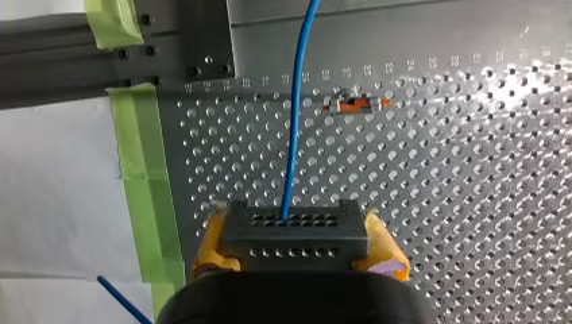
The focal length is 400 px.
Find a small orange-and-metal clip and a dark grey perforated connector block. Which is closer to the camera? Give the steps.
Small orange-and-metal clip: pixel (354, 104), depth ≈ 24.6 cm
Dark grey perforated connector block: pixel (297, 226), depth ≈ 12.1 cm
Depths: 12.1 < 24.6
Closer to the camera: dark grey perforated connector block
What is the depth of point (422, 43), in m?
0.38
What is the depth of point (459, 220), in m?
0.41
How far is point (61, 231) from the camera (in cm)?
46.2
